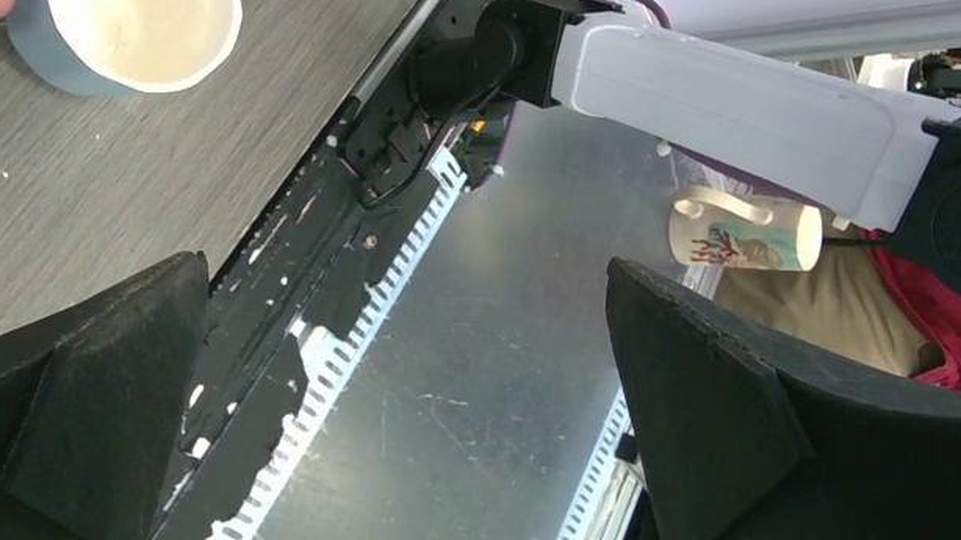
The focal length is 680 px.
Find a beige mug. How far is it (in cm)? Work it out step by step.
Location: (736, 232)
Endpoints: (743, 268), (748, 198)
Size in the image = sqrt((748 - 743)^2 + (268 - 198)^2) = 70 px
Real size ≈ 8.2 cm
Distance from the camera = focal length * real size / size in the image = 680 * 8.2 / 70 = 79.7 cm
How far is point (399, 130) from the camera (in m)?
0.50
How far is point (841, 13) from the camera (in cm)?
65.7
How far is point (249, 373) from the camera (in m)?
0.44
